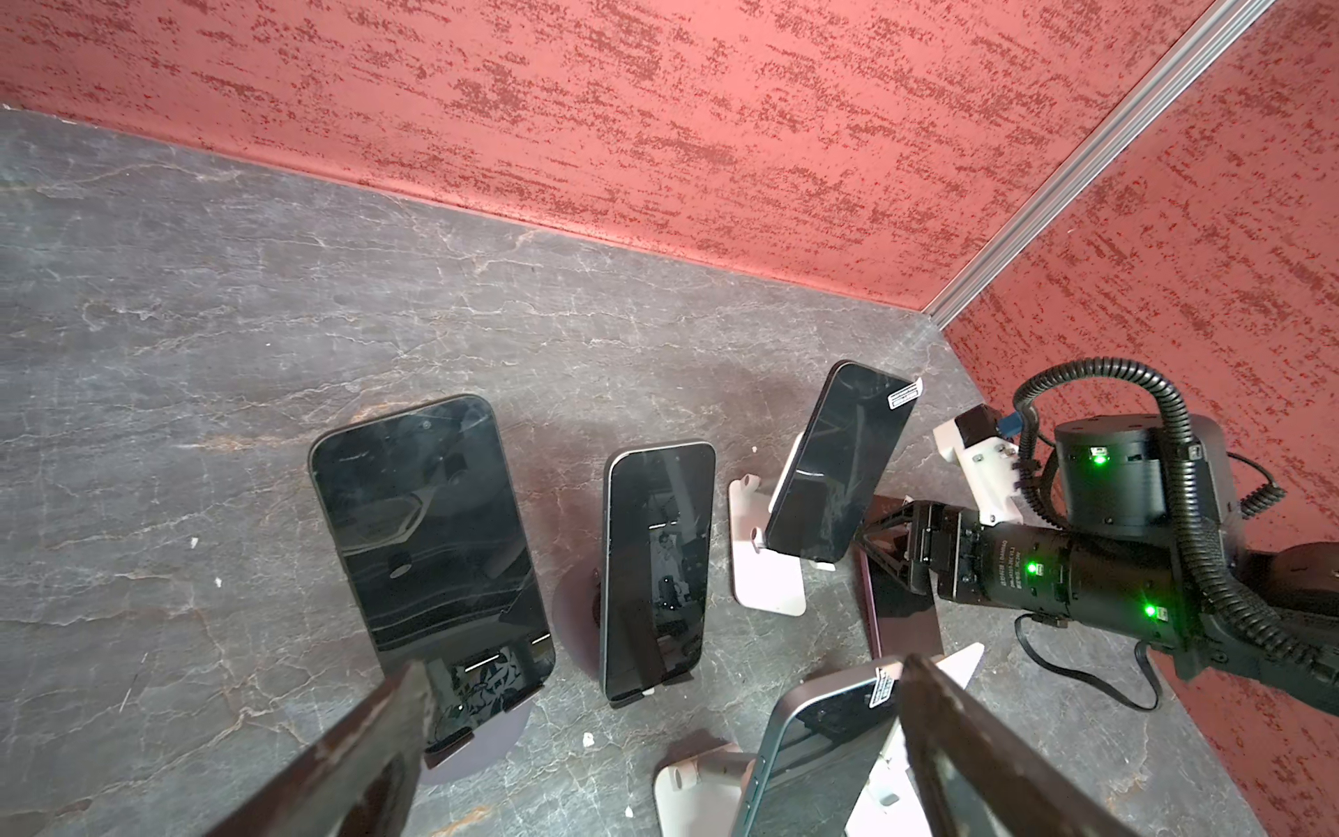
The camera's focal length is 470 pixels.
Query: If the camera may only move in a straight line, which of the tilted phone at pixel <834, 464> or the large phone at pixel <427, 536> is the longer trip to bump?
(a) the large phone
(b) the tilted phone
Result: b
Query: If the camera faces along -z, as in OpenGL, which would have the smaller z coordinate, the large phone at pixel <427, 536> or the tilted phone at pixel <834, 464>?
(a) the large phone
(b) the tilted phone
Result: b
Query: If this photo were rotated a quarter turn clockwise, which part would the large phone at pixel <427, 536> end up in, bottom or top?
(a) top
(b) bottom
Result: a
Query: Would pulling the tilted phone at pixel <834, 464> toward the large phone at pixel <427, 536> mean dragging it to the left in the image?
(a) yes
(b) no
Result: a
